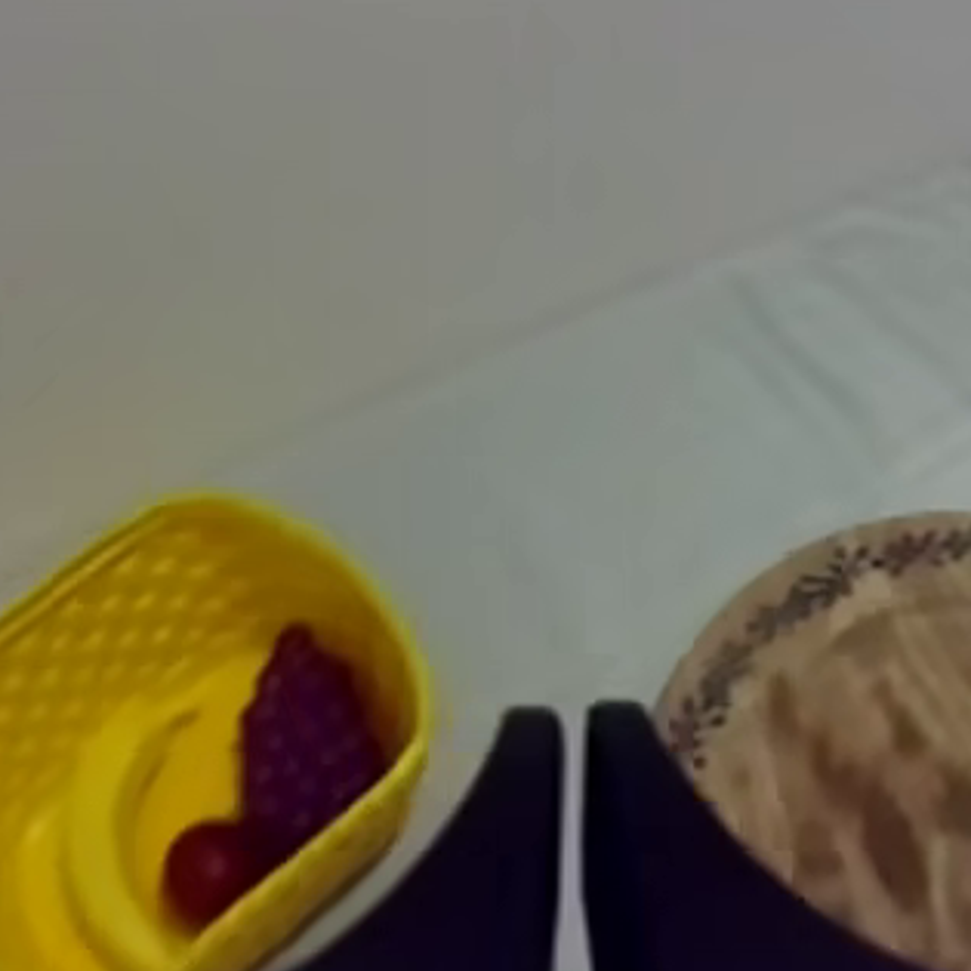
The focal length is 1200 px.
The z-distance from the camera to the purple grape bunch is 51cm.
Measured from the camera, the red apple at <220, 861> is 47cm away.
